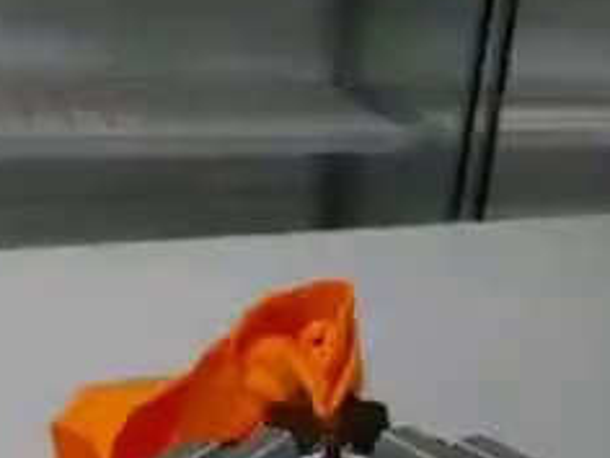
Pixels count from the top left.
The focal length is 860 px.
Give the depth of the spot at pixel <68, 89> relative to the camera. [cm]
134.9 cm
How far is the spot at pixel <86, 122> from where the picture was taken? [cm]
119.4 cm
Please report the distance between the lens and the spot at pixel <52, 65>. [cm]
144.2 cm
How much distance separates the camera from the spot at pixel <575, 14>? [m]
1.701 m
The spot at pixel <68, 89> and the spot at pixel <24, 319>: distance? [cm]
91.7 cm
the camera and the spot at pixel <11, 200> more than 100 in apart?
no
